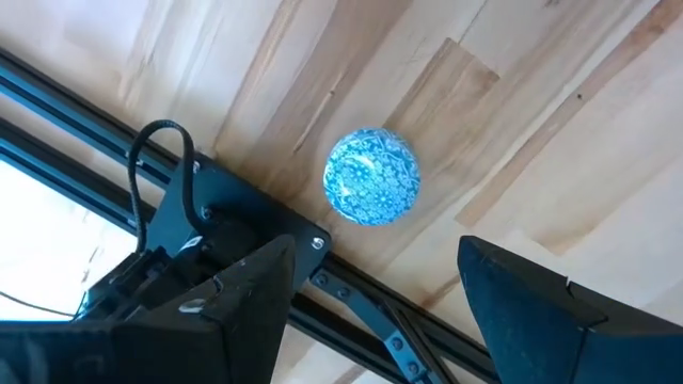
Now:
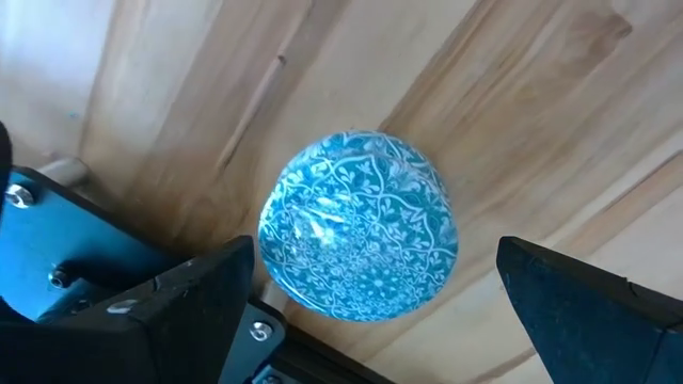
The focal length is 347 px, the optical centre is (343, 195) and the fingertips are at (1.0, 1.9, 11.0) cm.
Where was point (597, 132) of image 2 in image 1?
[492, 126]
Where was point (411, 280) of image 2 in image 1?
[398, 196]
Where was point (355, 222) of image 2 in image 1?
[371, 167]
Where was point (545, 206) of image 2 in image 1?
[473, 166]
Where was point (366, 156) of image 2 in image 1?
[375, 136]
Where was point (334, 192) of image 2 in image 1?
[361, 153]
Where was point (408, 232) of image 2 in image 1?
[395, 170]
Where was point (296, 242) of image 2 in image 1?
[343, 179]
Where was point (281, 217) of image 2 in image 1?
[336, 166]
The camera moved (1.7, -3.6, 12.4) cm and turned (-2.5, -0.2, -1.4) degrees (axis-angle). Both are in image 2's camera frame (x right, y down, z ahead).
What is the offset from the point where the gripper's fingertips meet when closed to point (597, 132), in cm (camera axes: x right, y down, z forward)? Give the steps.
Same point in image 1: (492, 126)
Lens distortion: small
Corrected for the turn = (492, 126) rotated by (2.5, 0.2, 1.4) degrees = (497, 114)
Disparity in x = 497 - 597 = -100 px
Pixels from centre = 497 - 343 = 154 px
Depth = (focal length * move right - pixels from centre * move ahead) / disparity = (347 * 1.7 - 154 * 12.4) / (-100) = (589.9 - 1909.6) / (-100) = -1319.7 / (-100) = 13.2 cm
Right of the camera = (x - centre x) * depth / focal length = (597 - 343) * 13.2 / 347 = 9.7 cm
Down from the camera = (y - centre y) * depth / focal length = (132 - 195) * 13.2 / 347 = -2.4 cm
Offset = (right, down, depth) - fingertips = (9.7, -2.4, 13.2) - (1.0, 1.9, 11.0) = (8.7, -4.3, 2.2) cm
If I closed now, would that point be between the fingertips? no
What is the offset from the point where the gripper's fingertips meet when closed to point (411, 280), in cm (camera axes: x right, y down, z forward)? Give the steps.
Same point in image 1: (398, 196)
Lens distortion: small
Corrected for the turn = (398, 196) rotated by (2.5, 0.2, 1.4) degrees = (399, 182)
Disparity in y = 182 - 280 = -98 px
Pixels from centre = 182 - 195 = -13 px
Depth = (focal length * move down - pixels from centre * move ahead) / disparity = (347 * (-3.6) - (-13) * 12.4) / (-98) = (-1249.2 - (-161.2)) / (-98) = -1088 / (-98) = 11.1 cm
Right of the camera = (x - centre x) * depth / focal length = (411 - 343) * 11.1 / 347 = 2.2 cm
Down from the camera = (y - centre y) * depth / focal length = (280 - 195) * 11.1 / 347 = 2.7 cm
Offset = (right, down, depth) - fingertips = (2.2, 2.7, 11.1) - (1.0, 1.9, 11.0) = (1.2, 0.8, 0.1) cm
If I closed now, would that point be between the fingertips? yes
